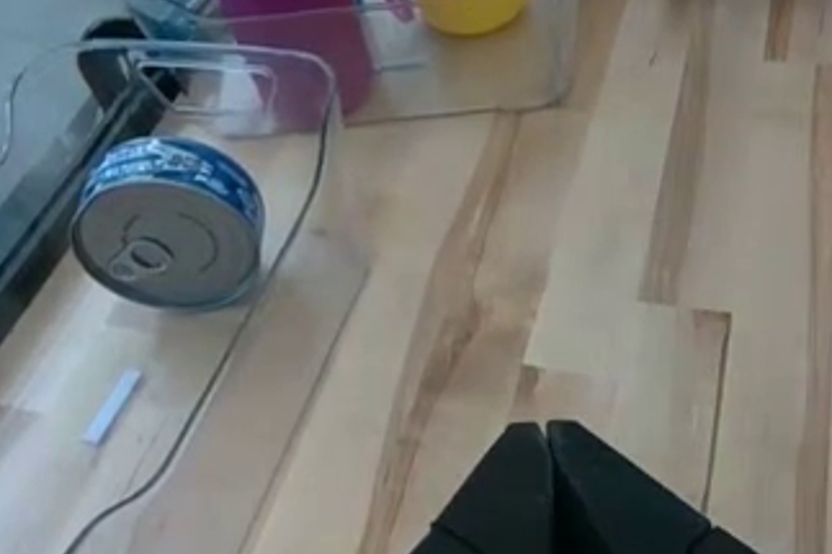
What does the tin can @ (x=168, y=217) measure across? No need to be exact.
Close to 8 centimeters.

